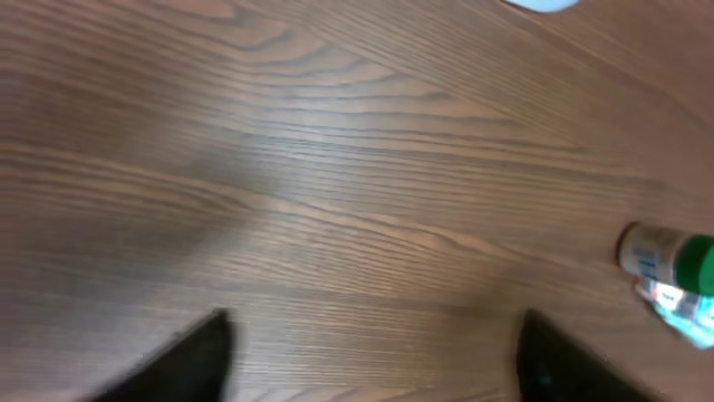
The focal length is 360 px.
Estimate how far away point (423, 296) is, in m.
0.348
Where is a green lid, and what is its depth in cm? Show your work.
Pixel: (695, 257)
Edges: (694, 236), (694, 292)
Apparent size = 292 - 236 = 56 px
True size: about 6.0 cm
Depth = focal length * true size / apparent size = 360 * 6.0 / 56 = 38.6 cm
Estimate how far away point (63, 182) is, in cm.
22.9
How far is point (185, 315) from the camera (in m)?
0.270
